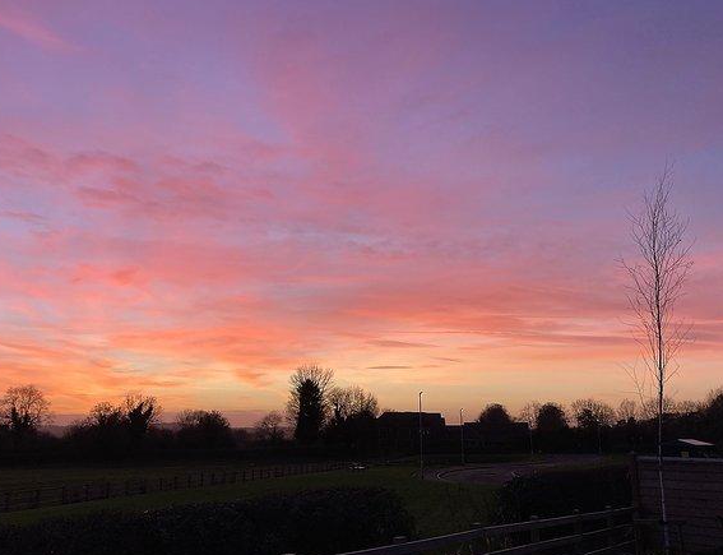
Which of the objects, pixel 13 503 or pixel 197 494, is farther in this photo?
pixel 197 494

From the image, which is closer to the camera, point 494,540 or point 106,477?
point 494,540

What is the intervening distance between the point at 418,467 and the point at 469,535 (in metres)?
73.8

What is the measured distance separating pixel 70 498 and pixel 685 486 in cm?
4043

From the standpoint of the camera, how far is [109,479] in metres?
64.9

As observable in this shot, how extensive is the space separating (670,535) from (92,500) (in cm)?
4043

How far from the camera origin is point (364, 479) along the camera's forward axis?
56.1 metres

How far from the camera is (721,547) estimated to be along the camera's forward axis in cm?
1269

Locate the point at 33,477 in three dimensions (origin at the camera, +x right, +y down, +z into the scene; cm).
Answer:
(-3429, 2105, 7129)

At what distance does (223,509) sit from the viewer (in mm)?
9702

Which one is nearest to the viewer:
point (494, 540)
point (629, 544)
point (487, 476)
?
point (629, 544)

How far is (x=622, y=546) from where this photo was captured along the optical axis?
13339 mm

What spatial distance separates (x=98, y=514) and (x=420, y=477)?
169 ft

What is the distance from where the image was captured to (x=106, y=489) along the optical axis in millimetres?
46495

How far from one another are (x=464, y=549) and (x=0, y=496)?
3353 centimetres

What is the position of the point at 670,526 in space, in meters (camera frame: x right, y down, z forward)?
(5.92, 4.80, 13.83)

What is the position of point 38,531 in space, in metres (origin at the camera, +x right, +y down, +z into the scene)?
(-3.54, 2.80, 7.50)

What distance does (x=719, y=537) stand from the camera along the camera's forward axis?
1329 cm

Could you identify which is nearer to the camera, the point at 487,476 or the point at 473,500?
the point at 473,500

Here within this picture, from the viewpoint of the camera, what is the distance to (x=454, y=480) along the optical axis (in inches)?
2119

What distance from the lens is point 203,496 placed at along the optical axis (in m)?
44.1

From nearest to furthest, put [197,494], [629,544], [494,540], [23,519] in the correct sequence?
[629,544] < [494,540] < [23,519] < [197,494]

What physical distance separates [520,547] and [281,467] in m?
71.5
